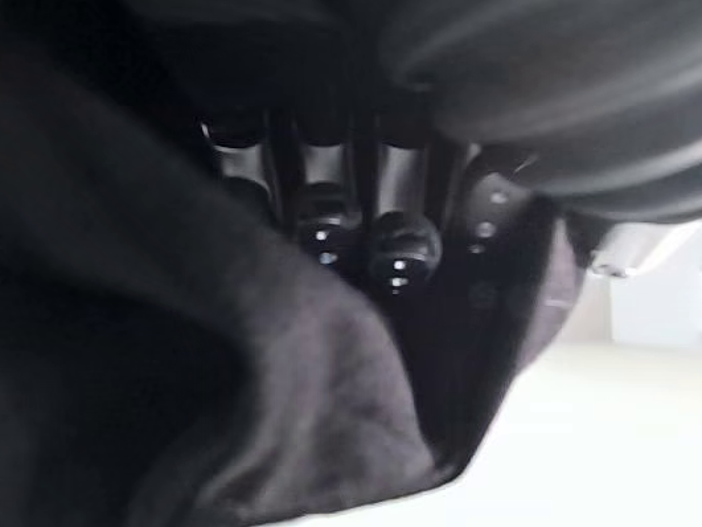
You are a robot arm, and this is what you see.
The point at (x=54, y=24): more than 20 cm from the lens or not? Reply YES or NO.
NO
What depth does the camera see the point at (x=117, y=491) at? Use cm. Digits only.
7.2
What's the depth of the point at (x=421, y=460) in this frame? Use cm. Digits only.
9.1
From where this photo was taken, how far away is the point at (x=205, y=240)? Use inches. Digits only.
2.8
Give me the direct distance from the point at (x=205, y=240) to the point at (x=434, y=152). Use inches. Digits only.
1.8
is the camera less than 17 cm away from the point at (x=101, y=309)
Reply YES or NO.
YES
